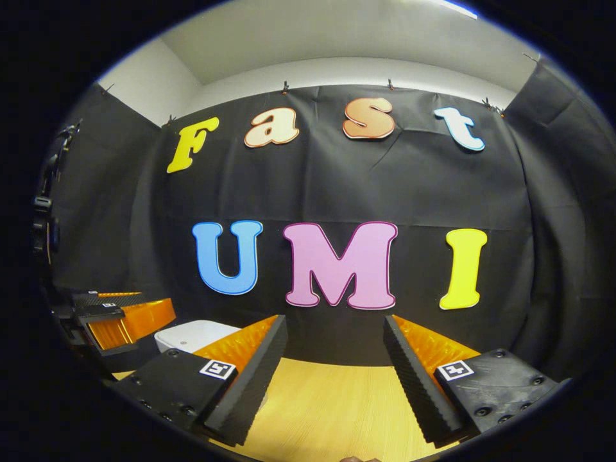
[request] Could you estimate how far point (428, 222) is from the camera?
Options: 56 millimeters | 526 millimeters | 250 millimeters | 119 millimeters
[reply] 526 millimeters
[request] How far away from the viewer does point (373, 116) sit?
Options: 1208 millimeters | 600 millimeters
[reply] 600 millimeters
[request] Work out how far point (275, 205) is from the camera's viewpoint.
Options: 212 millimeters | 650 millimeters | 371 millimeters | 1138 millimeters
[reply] 650 millimeters
